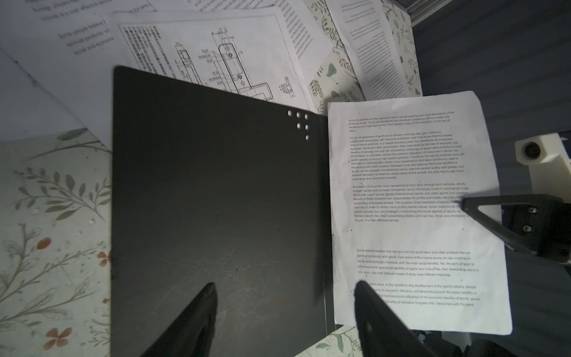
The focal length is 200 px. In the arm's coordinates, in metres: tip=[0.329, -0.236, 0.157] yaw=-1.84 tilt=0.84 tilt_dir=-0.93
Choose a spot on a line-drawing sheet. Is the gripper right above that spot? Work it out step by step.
Line-drawing sheet: at (216, 58)
Where the gripper would land: (208, 251)
Gap right in the picture ≈ -0.004 m
Gap up in the picture ≈ 0.201 m
Picture right, in the arm's axes = (cos(yaw), sin(yaw)) = (cos(-1.84), sin(-1.84)) = (-0.266, -0.964)
Picture up, in the arm's axes = (-sin(yaw), cos(yaw)) = (0.964, -0.266)
Move = gap right × picture right + gap up × picture up = -0.004 × (-0.266, -0.964) + 0.201 × (0.964, -0.266) = (0.195, -0.050) m
New position = tip + move = (0.329, -0.236) + (0.195, -0.050) = (0.524, -0.286) m
Length of the move = √(0.195² + (-0.050)²) = 0.201 m
Lined up (within 0.02 m)? 0.201 ≥ 0.02, so no
